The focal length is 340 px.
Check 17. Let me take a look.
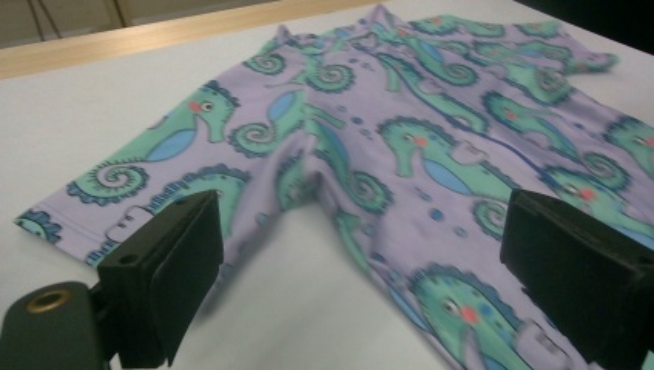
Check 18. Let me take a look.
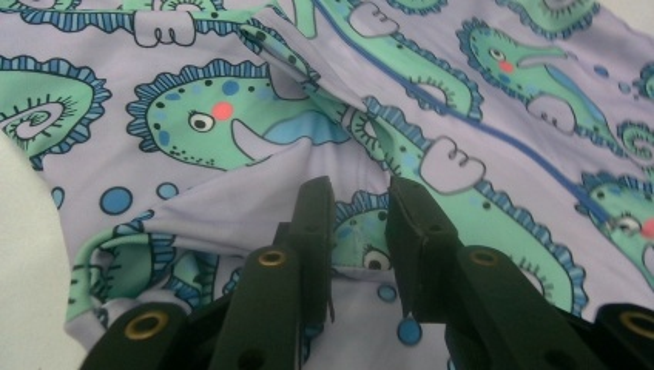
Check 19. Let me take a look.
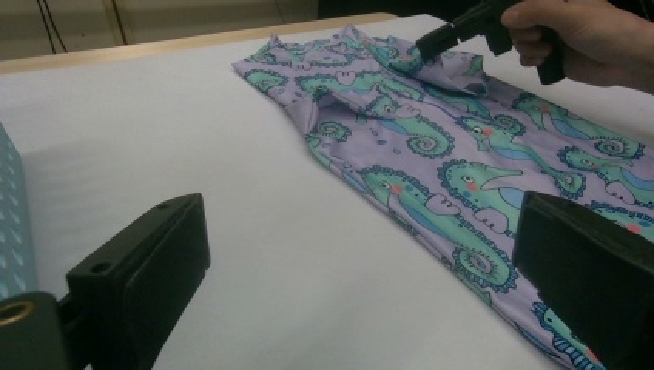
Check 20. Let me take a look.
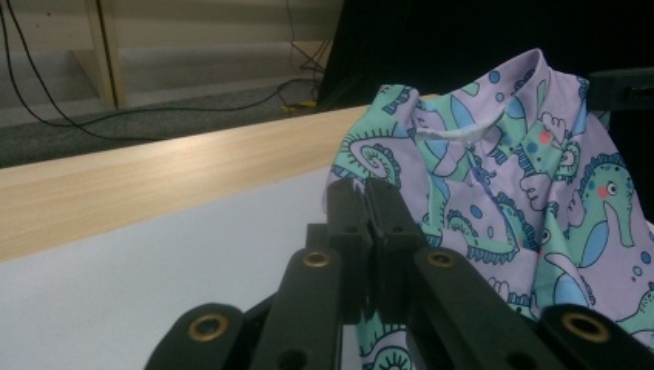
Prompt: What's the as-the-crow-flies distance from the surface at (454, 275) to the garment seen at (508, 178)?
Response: 160 mm.

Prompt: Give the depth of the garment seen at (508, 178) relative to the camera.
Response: 201 mm.

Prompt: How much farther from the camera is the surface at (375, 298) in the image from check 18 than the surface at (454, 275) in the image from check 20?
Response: 22 mm.

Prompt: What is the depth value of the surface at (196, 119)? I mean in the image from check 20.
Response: 1370 mm.

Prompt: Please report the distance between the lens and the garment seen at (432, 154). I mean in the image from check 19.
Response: 282 mm.

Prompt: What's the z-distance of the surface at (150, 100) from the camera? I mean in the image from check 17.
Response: 249 mm.

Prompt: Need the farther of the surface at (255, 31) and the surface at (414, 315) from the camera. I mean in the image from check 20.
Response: The surface at (255, 31).

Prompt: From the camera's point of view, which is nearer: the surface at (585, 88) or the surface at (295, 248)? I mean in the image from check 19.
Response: The surface at (295, 248).

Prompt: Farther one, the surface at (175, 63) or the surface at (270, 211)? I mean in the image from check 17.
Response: The surface at (175, 63).

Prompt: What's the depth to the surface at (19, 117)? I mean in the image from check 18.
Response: 90 mm.

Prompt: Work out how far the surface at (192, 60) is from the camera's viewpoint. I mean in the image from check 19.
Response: 376 mm.

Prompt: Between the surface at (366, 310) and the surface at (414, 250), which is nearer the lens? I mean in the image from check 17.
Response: The surface at (366, 310).

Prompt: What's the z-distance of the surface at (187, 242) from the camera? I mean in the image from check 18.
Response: 81 mm.

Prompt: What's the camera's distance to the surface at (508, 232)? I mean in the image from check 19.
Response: 222 mm.

